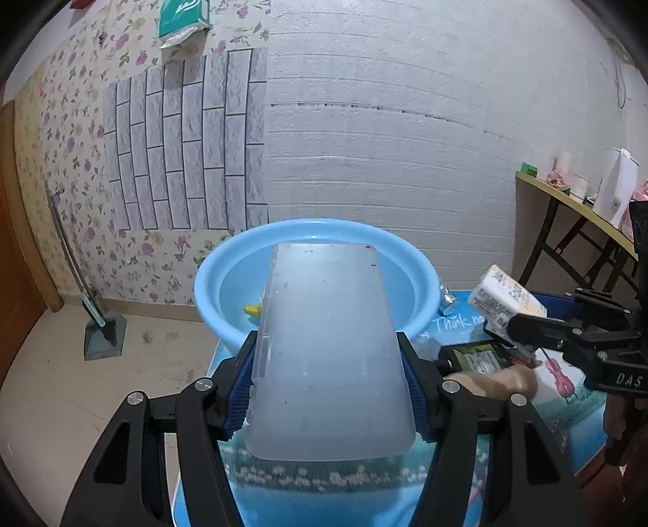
Could you estimate how far the blue basin at 421,267 is from the camera?
(A) 26 centimeters
(B) 16 centimeters
(C) 44 centimeters
(D) 9 centimeters
(A) 26 centimeters
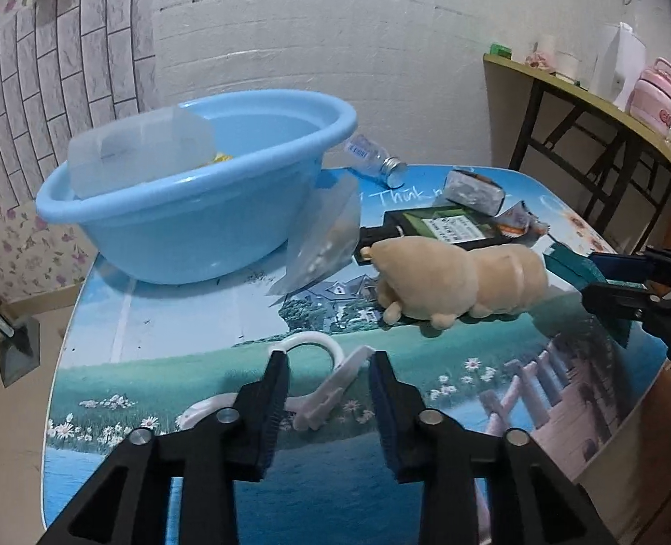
Could you estimate how far the spot at 159,261 is from the camera?
(A) 16 centimeters
(B) 30 centimeters
(C) 8 centimeters
(D) 60 centimeters
(A) 16 centimeters
